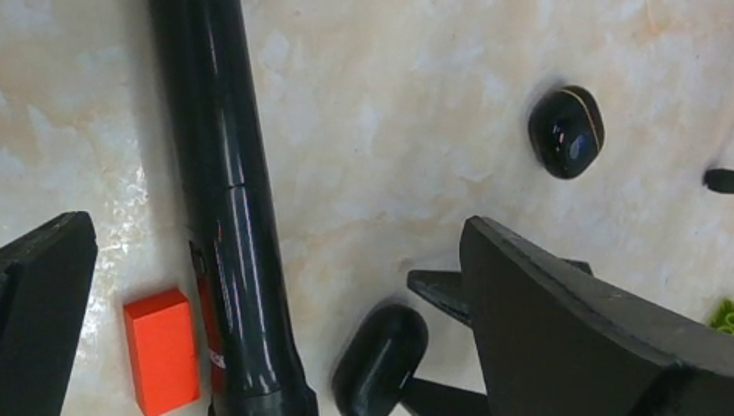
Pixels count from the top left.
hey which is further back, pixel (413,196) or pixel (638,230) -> Between pixel (413,196) and pixel (638,230), the object deeper in the scene is pixel (638,230).
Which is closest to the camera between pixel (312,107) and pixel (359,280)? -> Comparing how far pixel (312,107) and pixel (359,280) are from the camera, the nearer is pixel (312,107).
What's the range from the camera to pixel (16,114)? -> The distance between the lens and pixel (16,114) is 22.2 centimeters.
